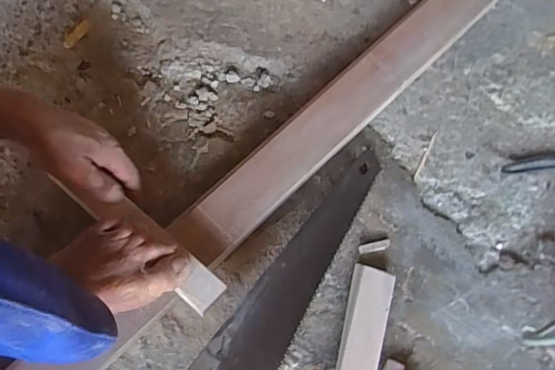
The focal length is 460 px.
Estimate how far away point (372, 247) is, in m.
0.526
